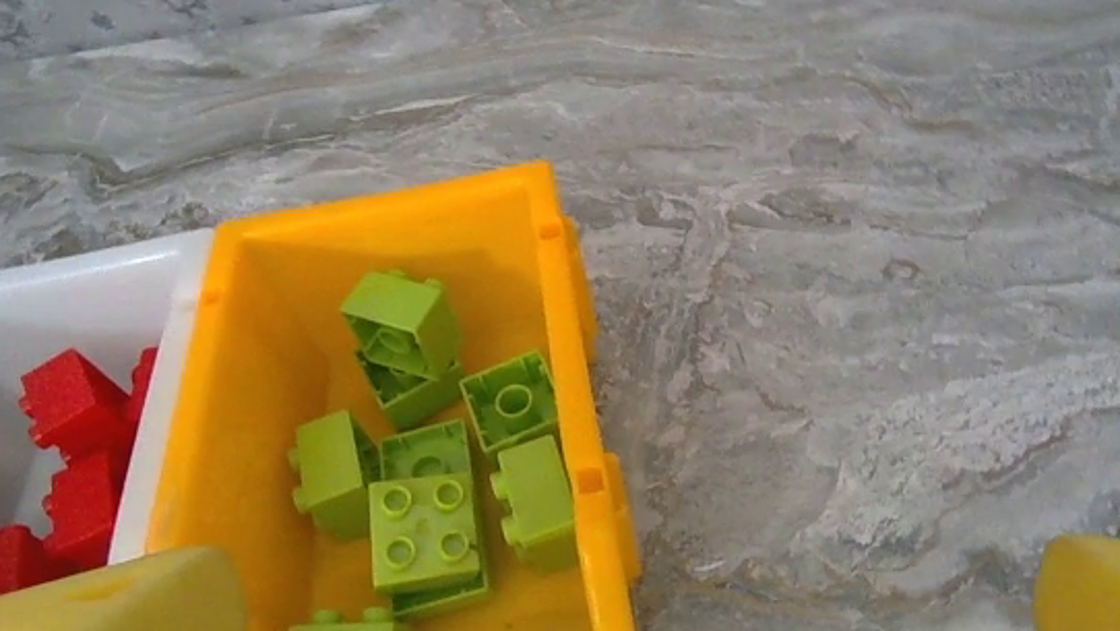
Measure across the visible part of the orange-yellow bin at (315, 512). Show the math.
Physical span ~ 12.2 cm
Edges: (150, 543), (611, 457)
Span in pixels = sqrt((611 - 150)**2 + (543 - 457)**2) = 469 px
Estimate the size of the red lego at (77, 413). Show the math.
Physical span ~ 3.7 cm
Edges: (57, 356), (91, 451)
Span in pixels = sqrt((91 - 57)**2 + (451 - 356)**2) = 101 px
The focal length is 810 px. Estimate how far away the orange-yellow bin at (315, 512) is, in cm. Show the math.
Depth = focal length * physical span / span in pixels = 810 * 12.2 / 469 = 21.1 cm
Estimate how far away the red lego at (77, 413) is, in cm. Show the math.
Depth = focal length * physical span / span in pixels = 810 * 3.7 / 101 = 29.7 cm
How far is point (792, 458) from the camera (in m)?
0.29
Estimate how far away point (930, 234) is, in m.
0.34
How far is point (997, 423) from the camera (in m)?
0.29
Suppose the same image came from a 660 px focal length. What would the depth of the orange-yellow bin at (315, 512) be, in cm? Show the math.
Depth = focal length * physical span / span in pixels = 660 * 12.2 / 469 = 17.2 cm
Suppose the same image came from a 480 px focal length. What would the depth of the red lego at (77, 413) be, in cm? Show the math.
Depth = focal length * physical span / span in pixels = 480 * 3.7 / 101 = 17.6 cm
